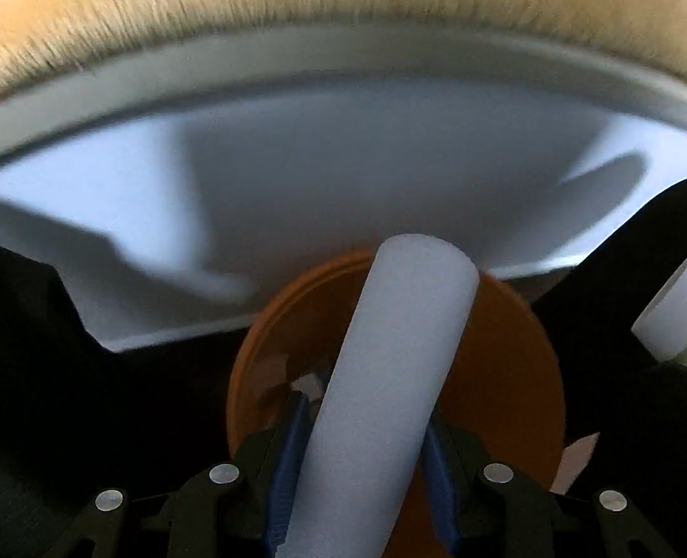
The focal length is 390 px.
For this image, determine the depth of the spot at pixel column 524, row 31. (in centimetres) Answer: About 10.0 centimetres.
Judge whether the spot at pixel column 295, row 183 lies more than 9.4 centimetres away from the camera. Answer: Yes.
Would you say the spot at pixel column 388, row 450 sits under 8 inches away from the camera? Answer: Yes.
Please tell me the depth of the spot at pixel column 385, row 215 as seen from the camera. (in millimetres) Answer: I'd estimate 259 millimetres.
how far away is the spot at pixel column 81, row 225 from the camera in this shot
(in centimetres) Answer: 17.8 centimetres, roughly.
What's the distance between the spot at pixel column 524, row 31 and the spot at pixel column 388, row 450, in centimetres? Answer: approx 13.5 centimetres
